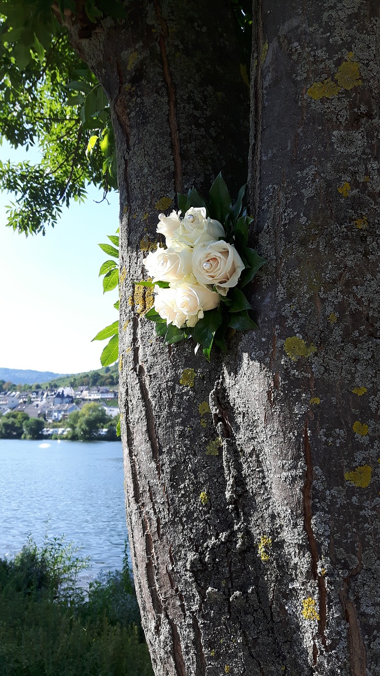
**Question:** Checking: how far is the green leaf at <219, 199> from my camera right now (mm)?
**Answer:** The green leaf at <219, 199> sits about 899 millimetres away.

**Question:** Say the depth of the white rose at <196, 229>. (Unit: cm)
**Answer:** I'd say 87.4 centimetres.

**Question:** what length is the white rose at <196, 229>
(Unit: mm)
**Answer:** I'd say 70 millimetres.

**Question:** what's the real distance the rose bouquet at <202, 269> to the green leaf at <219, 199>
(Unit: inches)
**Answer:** My estimate is 4.2 inches.

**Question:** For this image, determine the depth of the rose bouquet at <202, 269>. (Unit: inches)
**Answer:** 33.9 inches from the camera.

